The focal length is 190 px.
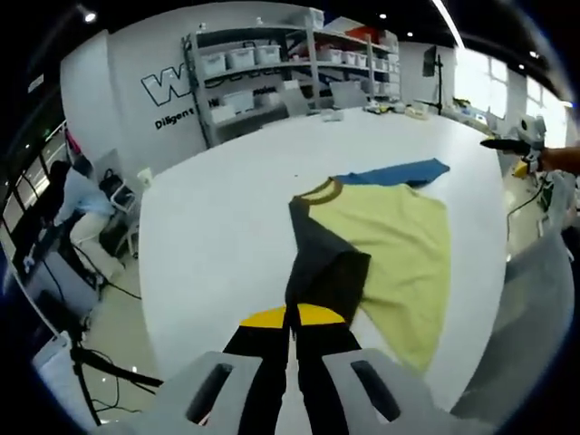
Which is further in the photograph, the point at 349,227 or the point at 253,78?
the point at 253,78

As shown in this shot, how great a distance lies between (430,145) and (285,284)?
857mm

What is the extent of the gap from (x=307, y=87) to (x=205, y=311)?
318.4 cm

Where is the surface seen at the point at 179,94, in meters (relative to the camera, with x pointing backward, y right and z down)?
(-1.708, -1.407, -1.511)

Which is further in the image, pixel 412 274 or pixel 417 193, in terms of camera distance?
pixel 417 193

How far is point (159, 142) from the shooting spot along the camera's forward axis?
72.07 inches

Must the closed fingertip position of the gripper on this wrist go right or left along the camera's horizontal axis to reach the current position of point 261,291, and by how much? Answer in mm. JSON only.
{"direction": "left", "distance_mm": 47}

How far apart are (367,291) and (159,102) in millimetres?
2644

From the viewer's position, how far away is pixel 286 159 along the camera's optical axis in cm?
62.9

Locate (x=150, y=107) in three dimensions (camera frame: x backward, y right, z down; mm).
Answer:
(-1541, -1713, -1314)

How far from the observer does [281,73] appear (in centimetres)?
237.7

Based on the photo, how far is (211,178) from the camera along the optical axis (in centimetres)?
60.2

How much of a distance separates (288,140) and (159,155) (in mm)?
2057

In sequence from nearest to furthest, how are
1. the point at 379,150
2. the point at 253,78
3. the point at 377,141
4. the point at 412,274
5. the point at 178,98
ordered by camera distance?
the point at 412,274 < the point at 379,150 < the point at 377,141 < the point at 178,98 < the point at 253,78

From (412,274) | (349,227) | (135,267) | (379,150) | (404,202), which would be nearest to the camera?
(412,274)

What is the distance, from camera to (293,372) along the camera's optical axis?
0.18m

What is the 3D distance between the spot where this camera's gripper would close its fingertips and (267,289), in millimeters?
172

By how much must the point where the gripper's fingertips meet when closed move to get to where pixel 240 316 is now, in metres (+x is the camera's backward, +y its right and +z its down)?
(-0.123, -0.075, 0.095)

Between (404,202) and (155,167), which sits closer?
(404,202)

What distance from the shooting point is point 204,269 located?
319 millimetres

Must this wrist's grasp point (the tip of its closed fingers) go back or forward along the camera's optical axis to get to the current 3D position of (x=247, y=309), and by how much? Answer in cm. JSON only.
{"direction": "forward", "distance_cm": 13.2}

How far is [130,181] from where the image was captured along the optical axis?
1.65 meters

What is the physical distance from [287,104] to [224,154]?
1597 millimetres

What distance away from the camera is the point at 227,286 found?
289 mm

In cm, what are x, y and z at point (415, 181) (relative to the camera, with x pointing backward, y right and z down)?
(-43.1, 32.3, -9.4)

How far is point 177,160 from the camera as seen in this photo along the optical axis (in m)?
2.10

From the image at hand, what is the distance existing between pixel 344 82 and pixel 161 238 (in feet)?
9.94
